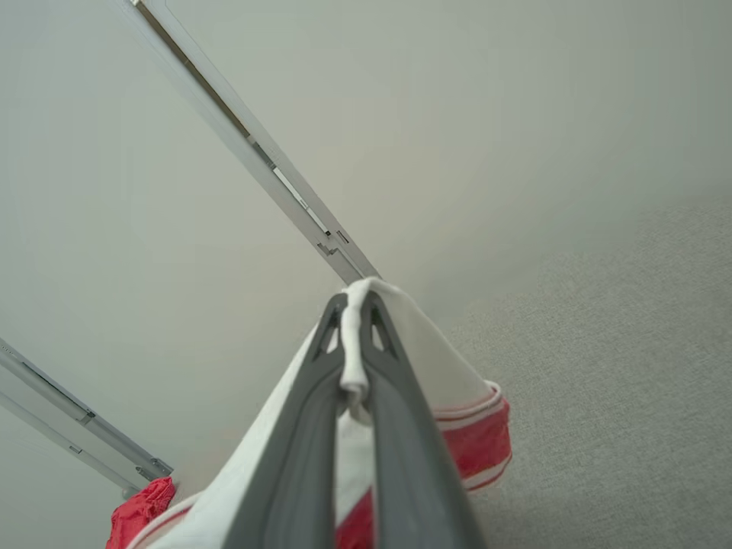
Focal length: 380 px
**Depth difference? the point at <242, 388> vs. the point at <24, 49>. Give it in mm.**
394

**From where this photo was taken, how far away is the point at <8, 367> in mm?**
1032

**How far is the point at <404, 232> from me, looking through this camera in mm?**
798

